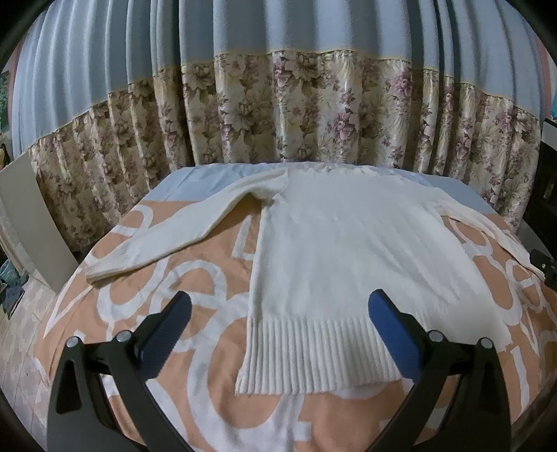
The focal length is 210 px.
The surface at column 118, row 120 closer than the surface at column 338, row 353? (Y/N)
N
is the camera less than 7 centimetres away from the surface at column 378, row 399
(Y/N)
N
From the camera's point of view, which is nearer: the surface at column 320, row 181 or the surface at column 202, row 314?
the surface at column 202, row 314
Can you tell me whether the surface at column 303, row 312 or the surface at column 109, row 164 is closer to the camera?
the surface at column 303, row 312
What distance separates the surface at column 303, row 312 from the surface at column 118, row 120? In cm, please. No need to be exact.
~111 centimetres
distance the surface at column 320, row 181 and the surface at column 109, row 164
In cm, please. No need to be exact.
~115 centimetres
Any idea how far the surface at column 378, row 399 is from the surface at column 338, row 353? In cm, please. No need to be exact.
~7 centimetres
